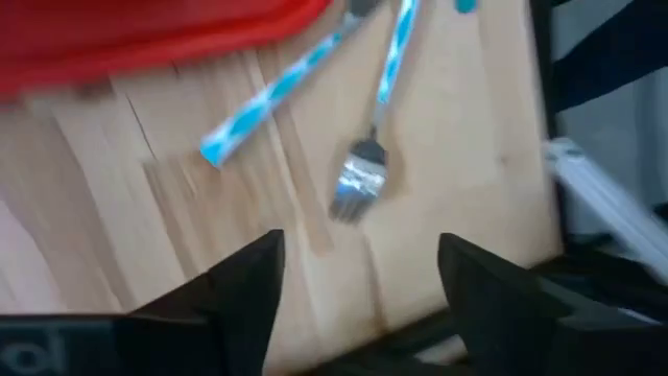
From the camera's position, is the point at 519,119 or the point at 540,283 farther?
the point at 519,119

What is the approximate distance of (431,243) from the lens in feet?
0.963

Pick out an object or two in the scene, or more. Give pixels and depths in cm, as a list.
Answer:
- fork (364, 171): 26.1 cm

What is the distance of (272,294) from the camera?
0.092m

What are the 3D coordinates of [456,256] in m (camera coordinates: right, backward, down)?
(0.033, -0.093, 0.018)

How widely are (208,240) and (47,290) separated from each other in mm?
98

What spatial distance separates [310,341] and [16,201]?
0.215m

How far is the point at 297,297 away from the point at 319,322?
2.9cm

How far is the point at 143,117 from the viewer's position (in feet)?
0.700

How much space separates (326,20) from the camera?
0.242m

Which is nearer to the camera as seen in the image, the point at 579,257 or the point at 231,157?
the point at 231,157

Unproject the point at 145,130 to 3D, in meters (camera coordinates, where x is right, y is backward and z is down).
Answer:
(-0.122, -0.215, -0.039)

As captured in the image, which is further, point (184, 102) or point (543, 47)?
point (543, 47)

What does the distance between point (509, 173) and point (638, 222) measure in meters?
0.101

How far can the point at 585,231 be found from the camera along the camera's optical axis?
1.012ft

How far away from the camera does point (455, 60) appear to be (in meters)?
0.280

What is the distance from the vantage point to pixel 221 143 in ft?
0.726

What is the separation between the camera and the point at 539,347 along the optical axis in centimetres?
6.3
